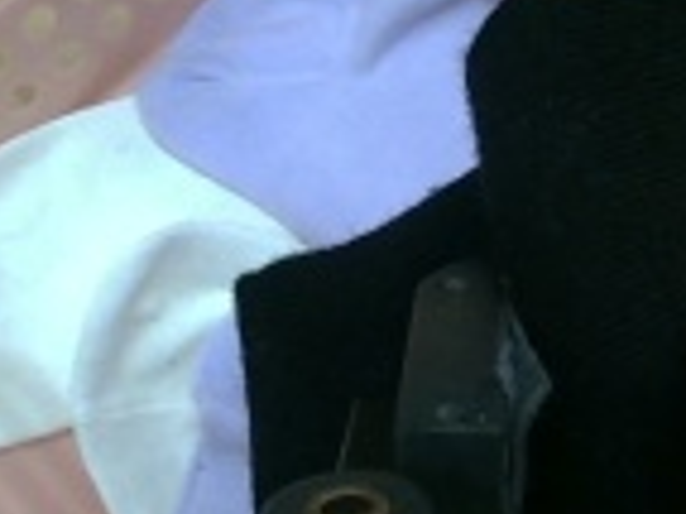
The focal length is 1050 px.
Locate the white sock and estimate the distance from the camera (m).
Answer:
(21, 305), 0.268 m

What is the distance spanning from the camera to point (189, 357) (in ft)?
0.807

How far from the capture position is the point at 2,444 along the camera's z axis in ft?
0.855

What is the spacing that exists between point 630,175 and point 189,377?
168 mm

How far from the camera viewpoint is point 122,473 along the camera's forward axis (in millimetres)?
238

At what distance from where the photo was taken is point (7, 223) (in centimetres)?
27.6

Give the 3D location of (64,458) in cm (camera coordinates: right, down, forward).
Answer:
(-6.4, 4.8, 25.9)

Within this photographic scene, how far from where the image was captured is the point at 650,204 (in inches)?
3.55

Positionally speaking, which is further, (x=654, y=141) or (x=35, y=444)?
(x=35, y=444)

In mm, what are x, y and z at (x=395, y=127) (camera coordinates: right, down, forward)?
(14, -32, 263)

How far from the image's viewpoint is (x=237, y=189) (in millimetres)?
270

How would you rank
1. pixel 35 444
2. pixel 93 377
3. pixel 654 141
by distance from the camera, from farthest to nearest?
pixel 35 444 → pixel 93 377 → pixel 654 141

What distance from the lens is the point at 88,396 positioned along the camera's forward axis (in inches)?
9.48

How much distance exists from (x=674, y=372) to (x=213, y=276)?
0.172 metres

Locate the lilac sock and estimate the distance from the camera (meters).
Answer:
[333, 98], 0.269 meters

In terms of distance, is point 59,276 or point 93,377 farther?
point 59,276

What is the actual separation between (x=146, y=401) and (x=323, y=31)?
0.104 m

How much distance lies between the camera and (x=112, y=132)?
28.3 cm

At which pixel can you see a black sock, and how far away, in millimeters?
(645, 189), 90 millimeters
